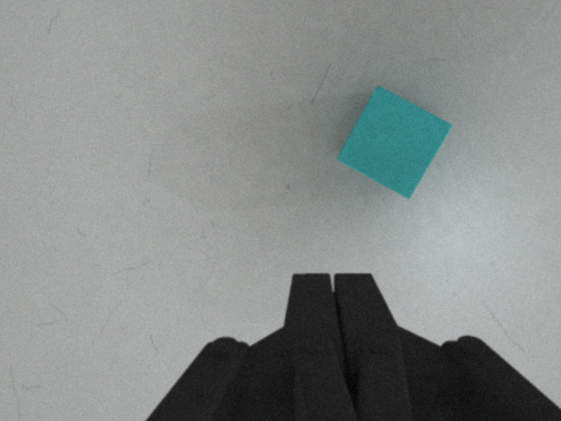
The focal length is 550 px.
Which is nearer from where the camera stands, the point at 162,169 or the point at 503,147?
the point at 503,147

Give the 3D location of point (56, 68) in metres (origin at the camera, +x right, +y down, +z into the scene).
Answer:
(-0.111, -0.070, 0.274)

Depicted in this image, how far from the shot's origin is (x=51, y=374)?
0.978 ft

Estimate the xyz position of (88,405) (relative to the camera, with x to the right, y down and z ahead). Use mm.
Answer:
(-103, 105, 296)

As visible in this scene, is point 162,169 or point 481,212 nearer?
point 481,212

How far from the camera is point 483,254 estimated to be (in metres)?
0.25

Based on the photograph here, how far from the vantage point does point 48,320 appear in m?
0.29

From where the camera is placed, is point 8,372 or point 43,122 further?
point 8,372

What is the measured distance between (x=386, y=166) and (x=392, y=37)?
64mm

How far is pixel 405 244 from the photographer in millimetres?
255

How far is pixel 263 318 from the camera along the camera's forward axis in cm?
27.2

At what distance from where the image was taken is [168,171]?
27.1 centimetres

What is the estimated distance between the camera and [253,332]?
274mm

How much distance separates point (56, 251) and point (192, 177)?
0.09m

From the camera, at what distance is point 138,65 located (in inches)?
10.48

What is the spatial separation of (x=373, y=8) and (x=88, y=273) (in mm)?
190

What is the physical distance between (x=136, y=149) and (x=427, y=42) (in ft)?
0.48
